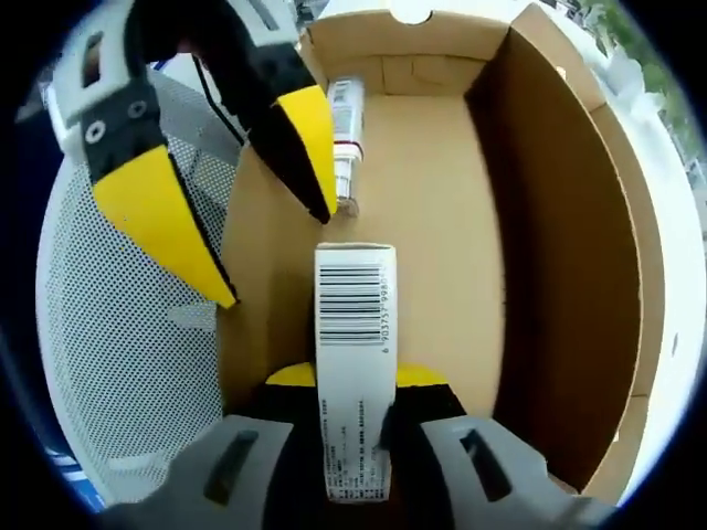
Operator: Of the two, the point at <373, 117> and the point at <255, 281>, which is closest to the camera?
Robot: the point at <255, 281>
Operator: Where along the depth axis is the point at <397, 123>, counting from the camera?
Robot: roughly 16.2 cm
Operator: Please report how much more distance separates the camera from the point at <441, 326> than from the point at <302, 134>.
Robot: roughly 6.5 cm
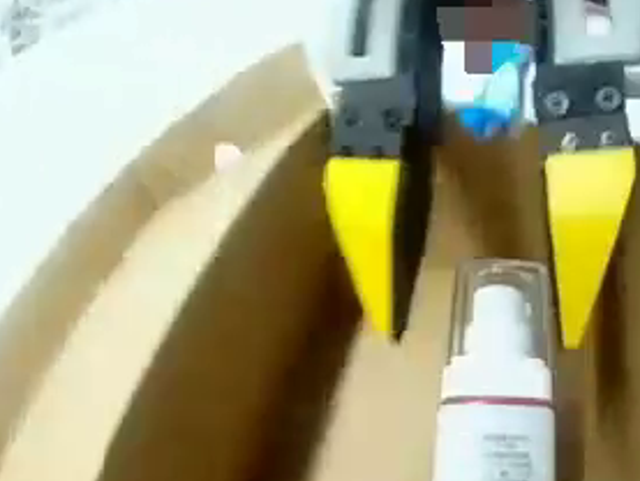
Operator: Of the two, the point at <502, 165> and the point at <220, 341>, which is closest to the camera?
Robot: the point at <220, 341>
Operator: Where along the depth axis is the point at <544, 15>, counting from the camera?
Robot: roughly 10.4 cm
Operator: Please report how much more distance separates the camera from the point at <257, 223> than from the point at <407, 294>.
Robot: roughly 5.0 cm
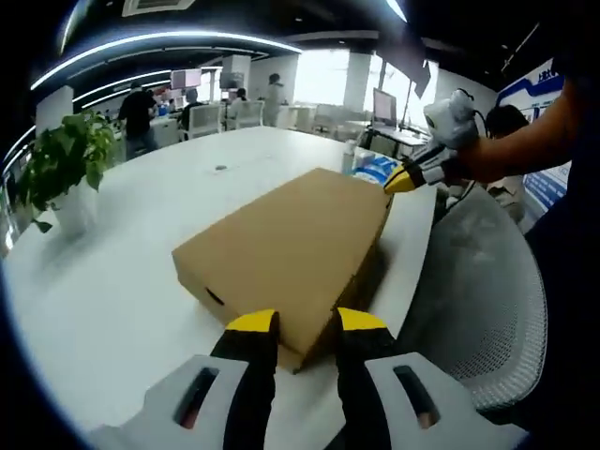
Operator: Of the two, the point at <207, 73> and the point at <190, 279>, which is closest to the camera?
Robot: the point at <190, 279>
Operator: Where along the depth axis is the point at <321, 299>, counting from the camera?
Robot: roughly 14.2 cm
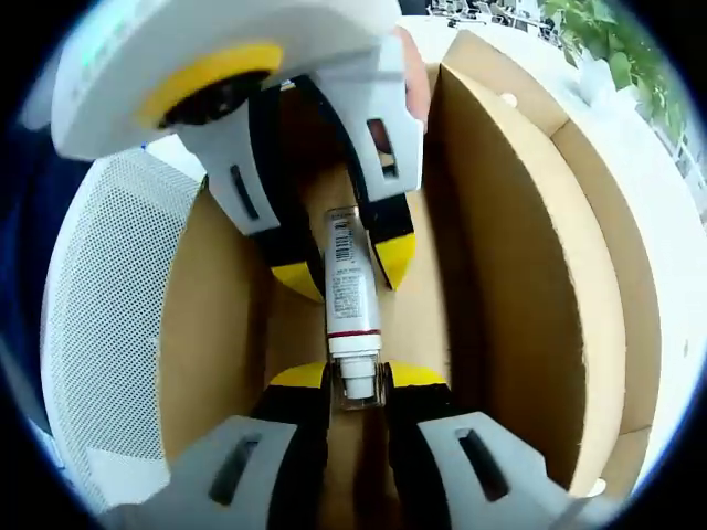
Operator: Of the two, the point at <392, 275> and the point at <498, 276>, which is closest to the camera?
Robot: the point at <498, 276>
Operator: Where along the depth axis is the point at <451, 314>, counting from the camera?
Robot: roughly 13.2 cm
